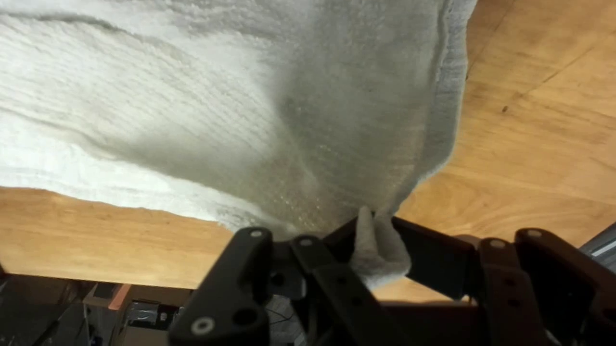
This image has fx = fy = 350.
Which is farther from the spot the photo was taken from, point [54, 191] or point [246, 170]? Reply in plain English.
From the camera's viewpoint, the farther of point [54, 191] and point [246, 170] is point [54, 191].

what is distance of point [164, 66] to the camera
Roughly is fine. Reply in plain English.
The depth at point [164, 66] is 0.18m.

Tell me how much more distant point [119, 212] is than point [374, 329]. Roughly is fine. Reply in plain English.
The depth gap between point [374, 329] and the farther point [119, 212] is 0.22m.

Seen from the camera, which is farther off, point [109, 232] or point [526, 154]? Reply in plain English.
Between point [526, 154] and point [109, 232], the one that lies farther from the camera is point [109, 232].

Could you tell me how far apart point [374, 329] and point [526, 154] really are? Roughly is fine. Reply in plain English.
A string stretched from point [374, 329] to point [526, 154] would measure 0.24m.

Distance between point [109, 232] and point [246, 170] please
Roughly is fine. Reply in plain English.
Going straight from point [109, 232] to point [246, 170] covers 0.17m.

